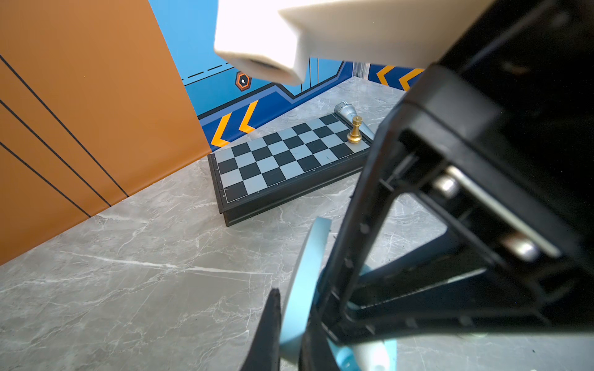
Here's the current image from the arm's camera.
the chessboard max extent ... 27.6 centimeters
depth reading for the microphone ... 49.6 centimeters
